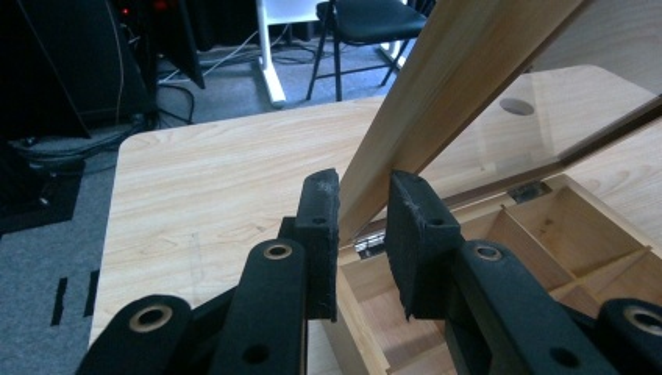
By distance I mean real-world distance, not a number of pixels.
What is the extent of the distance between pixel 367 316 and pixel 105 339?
233 millimetres

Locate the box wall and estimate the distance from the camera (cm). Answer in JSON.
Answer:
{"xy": [355, 311], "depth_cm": 19.5}

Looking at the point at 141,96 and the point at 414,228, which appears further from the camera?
the point at 141,96

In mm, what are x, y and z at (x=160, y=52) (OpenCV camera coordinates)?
(-878, -696, 1728)

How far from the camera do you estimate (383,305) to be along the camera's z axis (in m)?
0.270

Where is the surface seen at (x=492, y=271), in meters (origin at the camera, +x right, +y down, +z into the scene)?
(0.031, 0.016, 0.065)

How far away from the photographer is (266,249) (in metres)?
0.072

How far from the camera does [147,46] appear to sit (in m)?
1.542

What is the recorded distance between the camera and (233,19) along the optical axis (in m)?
1.906

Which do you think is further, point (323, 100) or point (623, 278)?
point (323, 100)

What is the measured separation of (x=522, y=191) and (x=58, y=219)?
1291 millimetres

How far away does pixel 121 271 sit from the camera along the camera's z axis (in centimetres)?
29.3

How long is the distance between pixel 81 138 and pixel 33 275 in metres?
0.557

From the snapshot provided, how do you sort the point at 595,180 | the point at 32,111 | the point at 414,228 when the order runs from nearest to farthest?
1. the point at 414,228
2. the point at 595,180
3. the point at 32,111

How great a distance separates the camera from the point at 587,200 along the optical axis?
0.873 feet

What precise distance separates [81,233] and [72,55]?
58.8cm

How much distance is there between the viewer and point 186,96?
1.652m

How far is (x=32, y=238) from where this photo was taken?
40.22 inches
